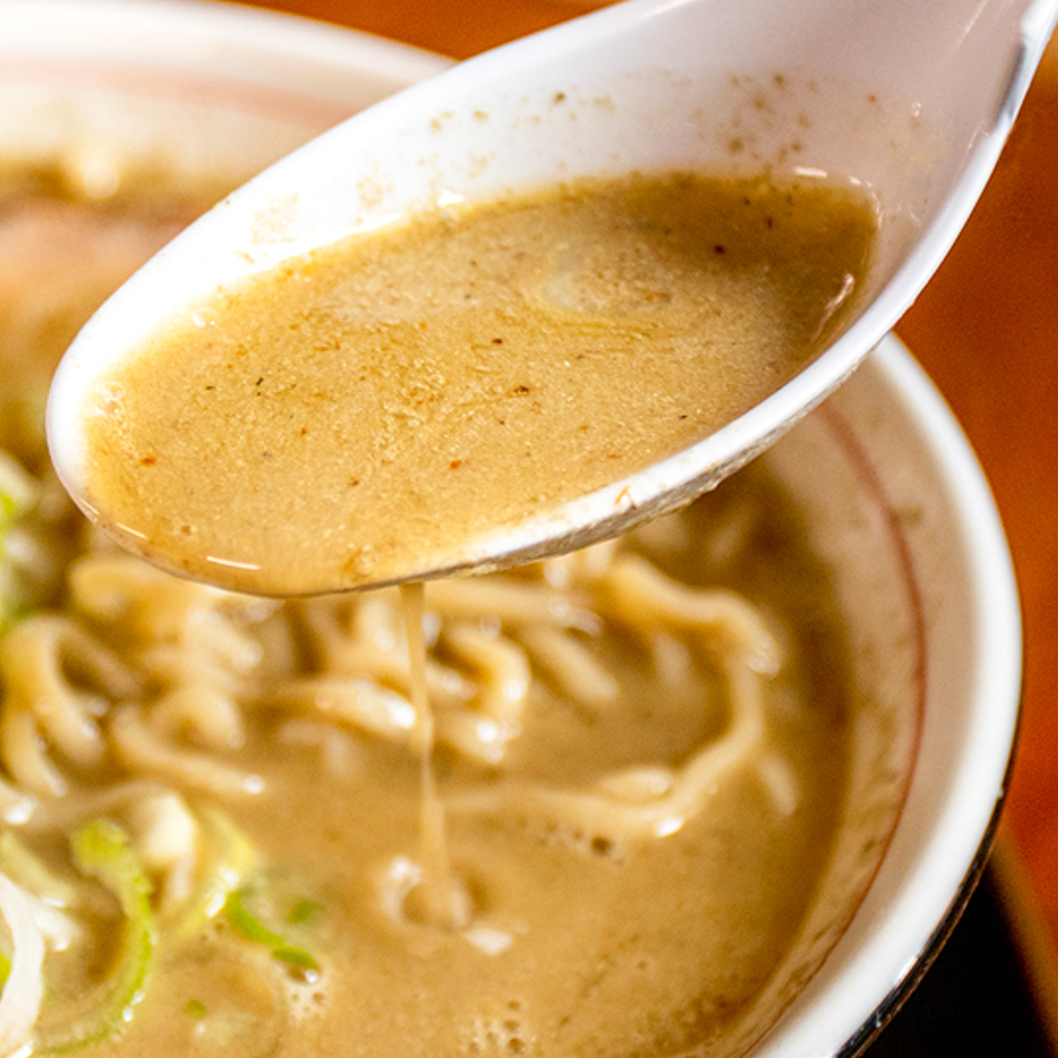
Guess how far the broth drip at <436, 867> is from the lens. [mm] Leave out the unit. 235
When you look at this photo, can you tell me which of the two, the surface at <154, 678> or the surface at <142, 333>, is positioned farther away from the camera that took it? surface at <154, 678>
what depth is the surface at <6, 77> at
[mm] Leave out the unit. 319
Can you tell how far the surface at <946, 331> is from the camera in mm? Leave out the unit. 301
